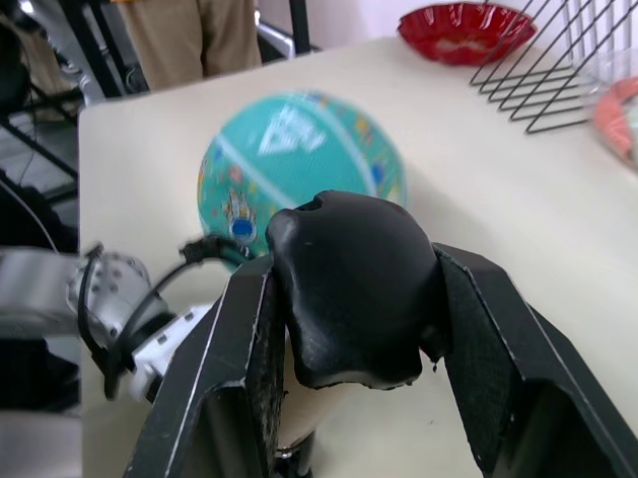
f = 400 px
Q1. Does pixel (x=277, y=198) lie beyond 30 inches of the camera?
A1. No.

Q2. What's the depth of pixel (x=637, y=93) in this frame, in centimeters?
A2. 44.8 centimeters.

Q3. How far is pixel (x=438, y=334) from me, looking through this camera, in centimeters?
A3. 7.9 centimeters.

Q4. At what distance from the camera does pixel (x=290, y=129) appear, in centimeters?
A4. 26.9 centimeters.

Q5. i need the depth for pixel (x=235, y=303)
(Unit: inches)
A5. 2.7 inches.

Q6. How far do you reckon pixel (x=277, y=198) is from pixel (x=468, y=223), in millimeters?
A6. 236 millimeters.

